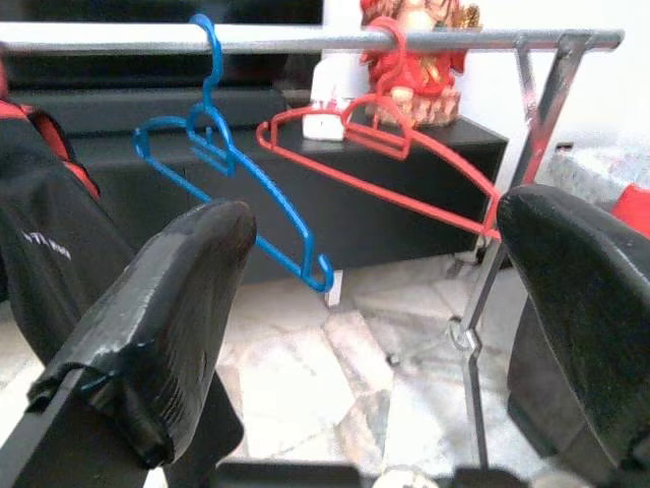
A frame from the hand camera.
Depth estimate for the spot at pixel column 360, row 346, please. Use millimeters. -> Approximately 1153 mm.
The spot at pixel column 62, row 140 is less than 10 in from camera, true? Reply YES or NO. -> NO.
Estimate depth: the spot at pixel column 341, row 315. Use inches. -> Approximately 49.5 in.
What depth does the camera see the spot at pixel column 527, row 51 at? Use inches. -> Approximately 20.2 in.
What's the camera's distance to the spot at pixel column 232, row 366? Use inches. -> Approximately 42.7 in.
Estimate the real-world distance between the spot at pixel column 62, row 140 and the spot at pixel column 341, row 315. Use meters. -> Approximately 0.952 m.
